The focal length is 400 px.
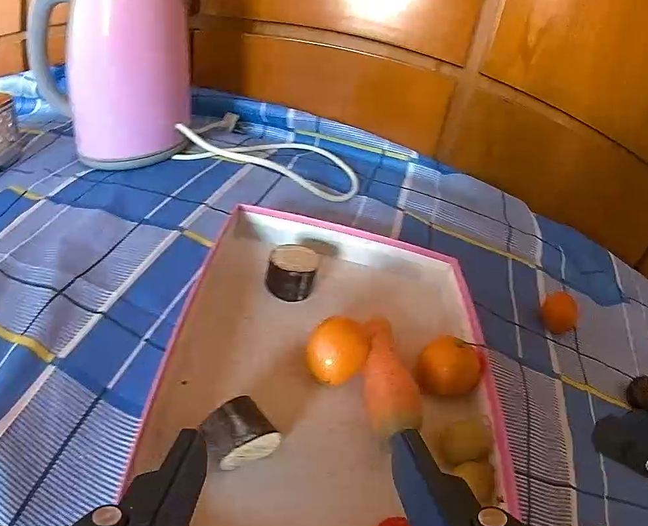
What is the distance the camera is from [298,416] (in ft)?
0.693

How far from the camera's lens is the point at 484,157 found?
0.526 meters

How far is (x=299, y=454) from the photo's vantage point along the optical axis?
0.631ft

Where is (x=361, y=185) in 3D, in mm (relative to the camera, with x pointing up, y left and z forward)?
(89, -42, 455)

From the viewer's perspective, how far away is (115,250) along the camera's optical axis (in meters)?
0.295

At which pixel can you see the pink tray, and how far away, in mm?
(183, 334), 212 mm

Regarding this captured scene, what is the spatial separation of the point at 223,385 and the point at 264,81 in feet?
1.500

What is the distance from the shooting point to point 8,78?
1.802 ft

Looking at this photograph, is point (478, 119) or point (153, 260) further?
point (478, 119)

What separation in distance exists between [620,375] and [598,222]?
0.292 m

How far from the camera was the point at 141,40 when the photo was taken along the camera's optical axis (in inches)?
13.33

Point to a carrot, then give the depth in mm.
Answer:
(390, 386), 212 mm

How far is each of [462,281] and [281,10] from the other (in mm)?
426

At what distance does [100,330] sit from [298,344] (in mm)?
130

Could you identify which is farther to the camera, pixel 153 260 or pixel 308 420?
pixel 153 260

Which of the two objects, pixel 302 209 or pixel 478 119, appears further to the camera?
pixel 478 119

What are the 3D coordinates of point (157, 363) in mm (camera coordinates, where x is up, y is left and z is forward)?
(-59, 101, 223)

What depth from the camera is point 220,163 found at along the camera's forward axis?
0.441 metres

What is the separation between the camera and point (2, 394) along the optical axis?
171 millimetres
